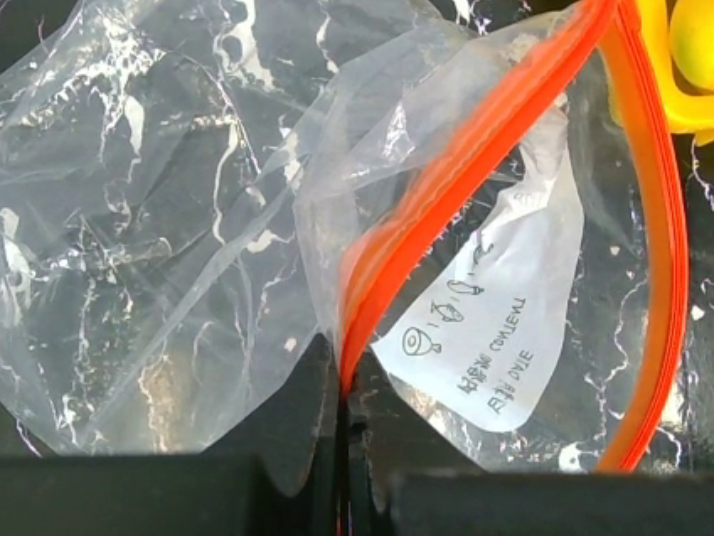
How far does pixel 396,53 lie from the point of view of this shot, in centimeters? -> 29.9 cm.
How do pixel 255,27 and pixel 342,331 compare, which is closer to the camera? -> Pixel 342,331.
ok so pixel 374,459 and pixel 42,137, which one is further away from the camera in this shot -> Pixel 42,137.
